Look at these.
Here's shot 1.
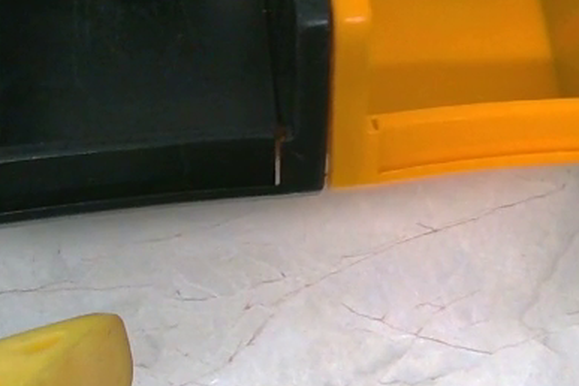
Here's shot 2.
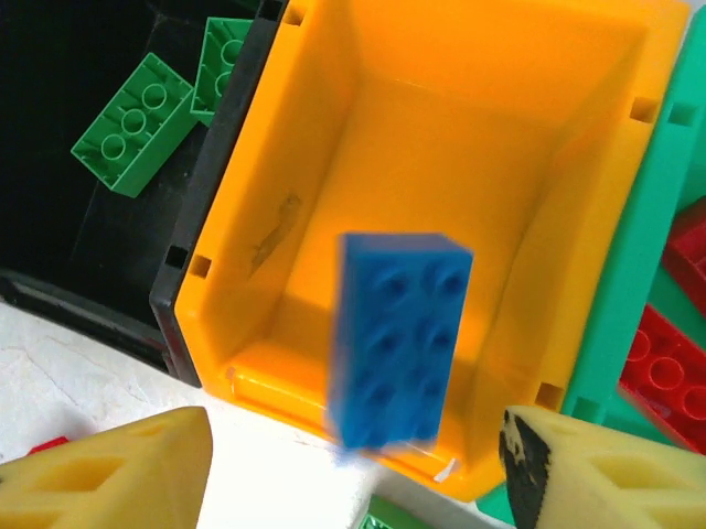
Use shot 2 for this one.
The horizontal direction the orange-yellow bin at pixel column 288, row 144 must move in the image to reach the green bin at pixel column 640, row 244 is right.
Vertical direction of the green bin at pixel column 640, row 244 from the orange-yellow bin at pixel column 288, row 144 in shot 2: down
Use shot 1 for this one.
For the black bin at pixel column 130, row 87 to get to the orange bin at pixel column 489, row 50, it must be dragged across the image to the right.
